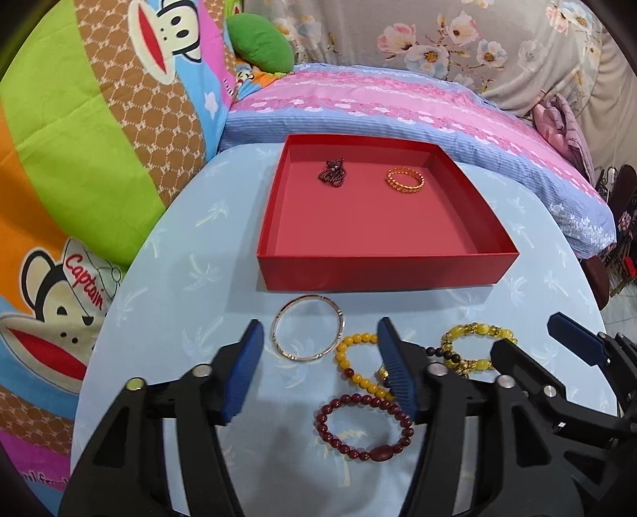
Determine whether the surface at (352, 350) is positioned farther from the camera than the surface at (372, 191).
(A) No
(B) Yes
(A) No
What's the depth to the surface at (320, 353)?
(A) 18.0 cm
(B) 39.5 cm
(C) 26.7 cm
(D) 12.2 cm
(A) 18.0 cm
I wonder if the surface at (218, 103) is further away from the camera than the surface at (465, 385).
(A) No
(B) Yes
(B) Yes
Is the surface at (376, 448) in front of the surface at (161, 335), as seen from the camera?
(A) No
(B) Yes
(B) Yes
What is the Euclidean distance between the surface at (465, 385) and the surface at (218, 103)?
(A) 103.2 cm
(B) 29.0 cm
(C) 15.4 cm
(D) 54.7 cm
(D) 54.7 cm
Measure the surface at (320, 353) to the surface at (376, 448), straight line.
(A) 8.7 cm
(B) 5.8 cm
(A) 8.7 cm
